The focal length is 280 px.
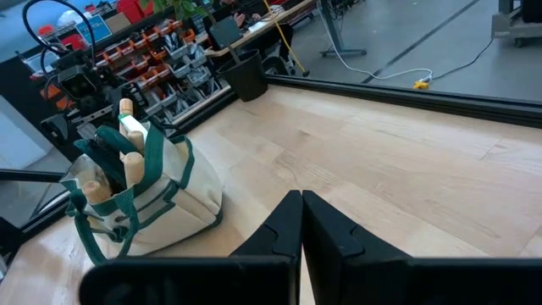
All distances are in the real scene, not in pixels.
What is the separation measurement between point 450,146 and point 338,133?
0.16 meters

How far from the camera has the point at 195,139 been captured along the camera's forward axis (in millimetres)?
690

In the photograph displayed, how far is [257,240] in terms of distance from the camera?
6.5cm

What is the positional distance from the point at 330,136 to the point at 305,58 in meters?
3.53

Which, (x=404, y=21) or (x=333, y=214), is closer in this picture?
(x=333, y=214)

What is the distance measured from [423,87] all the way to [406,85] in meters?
0.16

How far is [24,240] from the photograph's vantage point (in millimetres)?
630

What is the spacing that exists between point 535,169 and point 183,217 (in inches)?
14.24

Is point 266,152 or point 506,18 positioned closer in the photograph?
point 266,152

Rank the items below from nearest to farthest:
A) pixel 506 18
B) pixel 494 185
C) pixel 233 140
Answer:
pixel 494 185 → pixel 233 140 → pixel 506 18

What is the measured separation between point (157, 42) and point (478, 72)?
90.33 inches

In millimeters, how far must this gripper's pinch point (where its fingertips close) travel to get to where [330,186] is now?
237

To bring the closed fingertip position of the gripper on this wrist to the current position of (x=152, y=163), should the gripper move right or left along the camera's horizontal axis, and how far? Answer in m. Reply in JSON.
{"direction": "left", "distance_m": 0.138}

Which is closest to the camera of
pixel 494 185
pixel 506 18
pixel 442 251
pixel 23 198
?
pixel 442 251

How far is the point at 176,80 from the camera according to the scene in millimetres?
2200

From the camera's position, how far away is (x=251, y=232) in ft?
1.10

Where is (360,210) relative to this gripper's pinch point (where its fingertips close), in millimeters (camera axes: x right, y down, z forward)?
(83, 42, 180)

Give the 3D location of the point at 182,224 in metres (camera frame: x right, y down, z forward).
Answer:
(-0.114, 0.091, 0.344)

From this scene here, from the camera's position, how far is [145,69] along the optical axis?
2.12 m

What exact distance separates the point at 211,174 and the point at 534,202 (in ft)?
1.10

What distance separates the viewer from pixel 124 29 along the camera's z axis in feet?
6.35

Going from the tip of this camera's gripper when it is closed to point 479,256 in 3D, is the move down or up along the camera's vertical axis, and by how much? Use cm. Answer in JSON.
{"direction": "down", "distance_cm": 6.0}

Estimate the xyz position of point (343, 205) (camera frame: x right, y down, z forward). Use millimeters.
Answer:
(80, 58, 305)

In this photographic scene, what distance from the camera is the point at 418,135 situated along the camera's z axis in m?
0.34

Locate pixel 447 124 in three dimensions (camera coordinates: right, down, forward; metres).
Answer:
(0.215, -0.036, 0.330)

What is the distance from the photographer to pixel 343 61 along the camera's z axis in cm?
299.7

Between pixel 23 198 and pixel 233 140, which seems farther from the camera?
pixel 23 198
